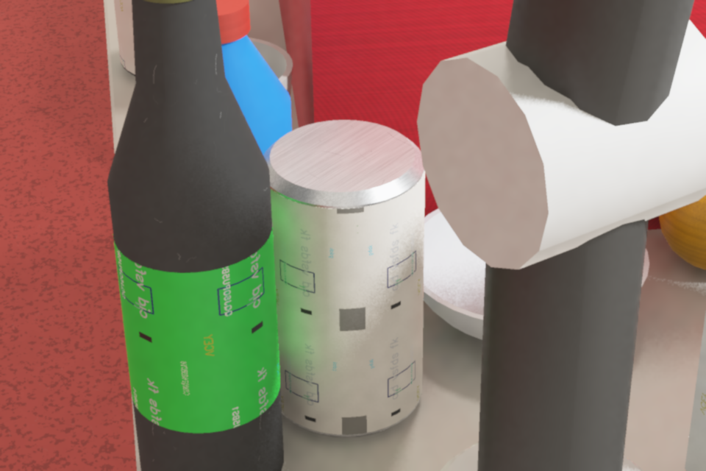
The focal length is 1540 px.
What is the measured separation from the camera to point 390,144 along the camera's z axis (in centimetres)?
62.1

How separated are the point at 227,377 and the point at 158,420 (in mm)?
36

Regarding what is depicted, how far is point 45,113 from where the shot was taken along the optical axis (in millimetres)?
2251

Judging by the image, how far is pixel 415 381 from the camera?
657 mm

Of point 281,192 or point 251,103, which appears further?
point 251,103

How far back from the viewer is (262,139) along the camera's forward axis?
0.658 m

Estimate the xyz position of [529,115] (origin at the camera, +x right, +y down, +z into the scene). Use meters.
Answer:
(0.051, -0.034, 0.442)

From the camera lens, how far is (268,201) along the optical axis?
57.1 cm

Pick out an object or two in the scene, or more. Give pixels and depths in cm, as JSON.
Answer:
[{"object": "can", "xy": [348, 275], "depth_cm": 60.6}]

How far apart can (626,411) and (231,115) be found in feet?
0.570

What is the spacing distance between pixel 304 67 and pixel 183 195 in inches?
9.97

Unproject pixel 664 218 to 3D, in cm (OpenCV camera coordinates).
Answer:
(15.1, -0.8, 74.6)

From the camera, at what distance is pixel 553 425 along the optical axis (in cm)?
51.8

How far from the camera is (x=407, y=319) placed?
24.92 inches

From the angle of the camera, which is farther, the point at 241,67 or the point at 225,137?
the point at 241,67

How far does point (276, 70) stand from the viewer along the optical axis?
760 mm

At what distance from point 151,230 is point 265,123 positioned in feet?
0.397

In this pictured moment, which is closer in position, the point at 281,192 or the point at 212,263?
the point at 212,263
